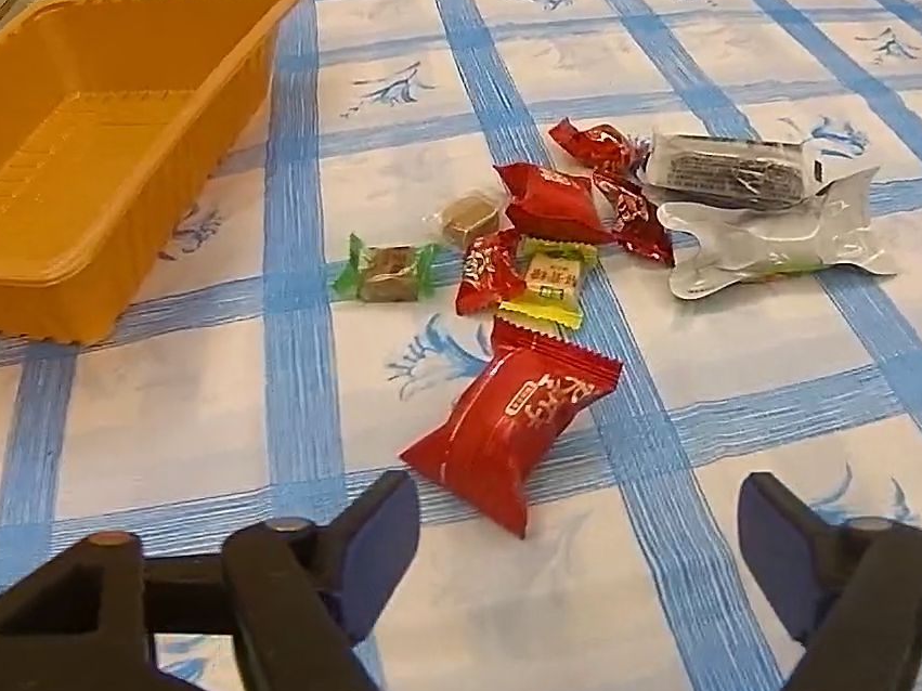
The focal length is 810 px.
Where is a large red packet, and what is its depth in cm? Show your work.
Location: (507, 418)
Edges: (461, 498), (556, 340)
Size in the image = √((556 − 461)² + (498 − 340)²) = 184 px
True size ≈ 6.2 cm
Distance from the camera = focal length × true size / size in the image = 810 × 6.2 / 184 = 27.3 cm
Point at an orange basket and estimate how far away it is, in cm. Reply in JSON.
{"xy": [20, 203], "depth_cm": 37.2}
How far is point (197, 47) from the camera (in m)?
0.44
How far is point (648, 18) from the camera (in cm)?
54.2
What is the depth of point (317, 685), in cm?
6.4
